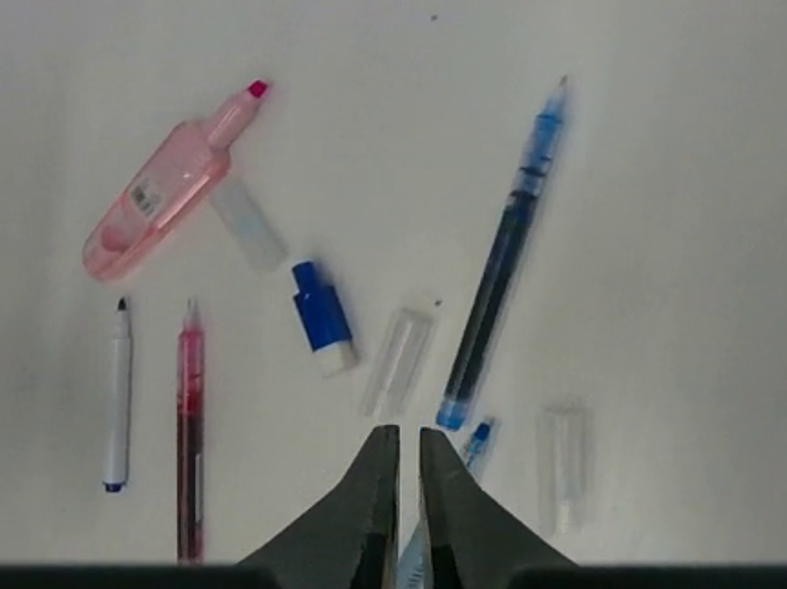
Answer: to be horizontally centred in the photo, the white pen near (114,480) moves right.
Seen from the camera, the offset of the white pen near (114,480) from the red pen near (192,340) is 4.2 cm left, 6.3 cm down and 2.1 cm forward.
